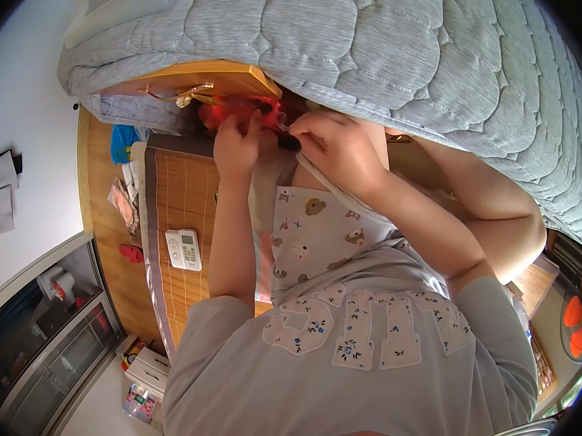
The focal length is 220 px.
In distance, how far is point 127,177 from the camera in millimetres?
917

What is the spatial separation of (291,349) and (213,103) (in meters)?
0.342

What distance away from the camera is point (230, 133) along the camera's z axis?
1.128 ft

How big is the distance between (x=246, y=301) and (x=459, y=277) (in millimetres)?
379

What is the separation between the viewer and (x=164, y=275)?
0.652 metres

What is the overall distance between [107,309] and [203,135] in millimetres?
1810

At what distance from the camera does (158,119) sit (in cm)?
39.2

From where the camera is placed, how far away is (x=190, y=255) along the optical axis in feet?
1.927

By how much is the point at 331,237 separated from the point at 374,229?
81mm

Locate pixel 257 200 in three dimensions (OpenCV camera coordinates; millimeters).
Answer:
(-69, -36, 457)

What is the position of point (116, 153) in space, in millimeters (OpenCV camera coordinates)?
(-851, -334, 817)

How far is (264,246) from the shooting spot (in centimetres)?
49.8

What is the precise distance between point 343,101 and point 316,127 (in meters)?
0.043

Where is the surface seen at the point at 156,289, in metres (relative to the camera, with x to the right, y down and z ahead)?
(-0.492, 0.262, 0.682)

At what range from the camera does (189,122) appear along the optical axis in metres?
0.488

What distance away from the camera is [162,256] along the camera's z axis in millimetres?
617

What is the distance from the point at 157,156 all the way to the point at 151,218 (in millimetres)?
196

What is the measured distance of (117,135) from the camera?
30.11 inches
